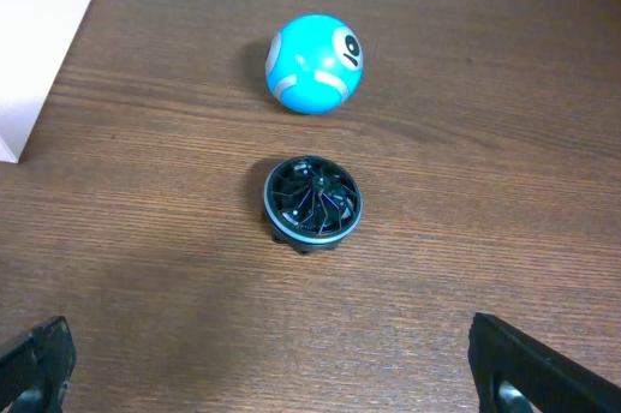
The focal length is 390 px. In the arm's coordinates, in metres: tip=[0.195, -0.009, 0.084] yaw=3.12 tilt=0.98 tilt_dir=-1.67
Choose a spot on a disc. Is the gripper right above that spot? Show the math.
Disc: at (312, 203)
Going straight down, the gripper lands at: (235, 383)
Error right in the image ≈ 0.035 m
Error up in the image ≈ 0.084 m
Image right, in the arm's axes = (cos(yaw), sin(yaw)) = (cos(3.12), sin(3.12)) = (-1.000, 0.022)
Image up, in the arm's axes = (-sin(yaw), cos(yaw)) = (-0.022, -1.000)
Move = error right × image right + error up × image up = 0.035 × (-1.000, 0.022) + 0.084 × (-0.022, -1.000) = (-0.037, -0.083) m
New position = tip + move = (0.195, -0.009) + (-0.037, -0.083) = (0.158, -0.092) m
Length of the move = √((-0.037)² + (-0.083)²) = 0.091 m
Lined up (within 0.02 m)? 0.091 ≥ 0.02, so no
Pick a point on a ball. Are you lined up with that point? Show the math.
Ball: at (315, 63)
Going straight down, the gripper lands at: (235, 383)
Error right in the image ≈ 0.035 m
Error up in the image ≈ 0.163 m
Image right, in the arm's axes = (cos(yaw), sin(yaw)) = (cos(3.12), sin(3.12)) = (-1.000, 0.022)
Image up, in the arm's axes = (-sin(yaw), cos(yaw)) = (-0.022, -1.000)
Move = error right × image right + error up × image up = 0.035 × (-1.000, 0.022) + 0.163 × (-0.022, -1.000) = (-0.039, -0.162) m
New position = tip + move = (0.195, -0.009) + (-0.039, -0.162) = (0.156, -0.171) m
Length of the move = √((-0.039)² + (-0.162)²) = 0.167 m
Lined up (within 0.02 m)? 0.167 ≥ 0.02, so no
